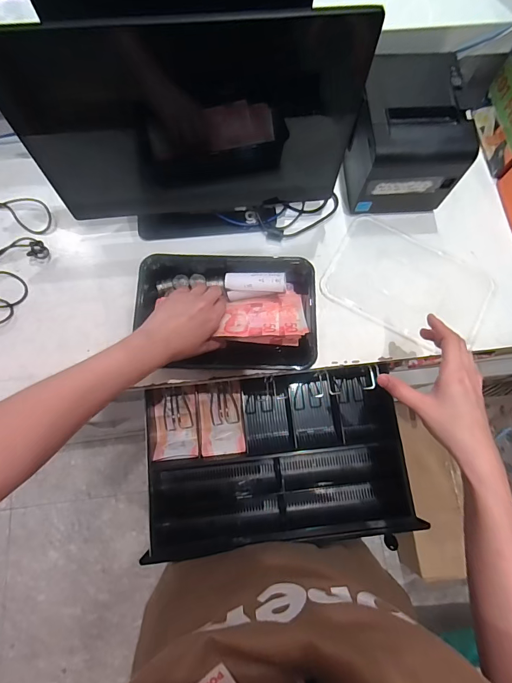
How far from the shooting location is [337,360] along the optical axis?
50.8 centimetres

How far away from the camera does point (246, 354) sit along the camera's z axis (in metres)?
0.52

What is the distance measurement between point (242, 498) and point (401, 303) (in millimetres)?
367

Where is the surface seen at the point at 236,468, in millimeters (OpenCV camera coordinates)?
(-29, 195, 561)

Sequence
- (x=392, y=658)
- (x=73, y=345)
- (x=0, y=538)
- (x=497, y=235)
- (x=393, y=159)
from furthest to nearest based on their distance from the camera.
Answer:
(x=0, y=538)
(x=497, y=235)
(x=73, y=345)
(x=393, y=159)
(x=392, y=658)

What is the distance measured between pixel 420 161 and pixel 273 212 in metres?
0.21

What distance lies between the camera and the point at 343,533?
0.52m

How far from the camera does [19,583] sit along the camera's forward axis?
1.13 meters

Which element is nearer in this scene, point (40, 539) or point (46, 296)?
point (46, 296)

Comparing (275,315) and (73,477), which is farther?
(73,477)

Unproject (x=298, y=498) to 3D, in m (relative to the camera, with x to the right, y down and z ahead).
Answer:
(0.065, 0.239, 0.560)

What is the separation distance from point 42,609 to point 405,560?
1.13 meters

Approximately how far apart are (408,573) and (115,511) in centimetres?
97.2

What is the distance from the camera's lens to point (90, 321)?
0.51 m

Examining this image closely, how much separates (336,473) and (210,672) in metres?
0.39

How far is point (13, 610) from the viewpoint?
1107 mm

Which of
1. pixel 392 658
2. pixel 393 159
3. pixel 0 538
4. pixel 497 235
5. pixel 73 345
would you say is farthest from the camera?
pixel 0 538

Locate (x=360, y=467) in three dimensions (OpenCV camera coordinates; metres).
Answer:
(0.156, 0.189, 0.549)

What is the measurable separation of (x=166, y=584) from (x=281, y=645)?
33.6cm

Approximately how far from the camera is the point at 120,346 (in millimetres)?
361

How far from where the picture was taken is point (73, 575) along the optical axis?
1.14 meters

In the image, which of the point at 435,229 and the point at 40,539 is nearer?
the point at 435,229

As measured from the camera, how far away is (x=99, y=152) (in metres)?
0.56
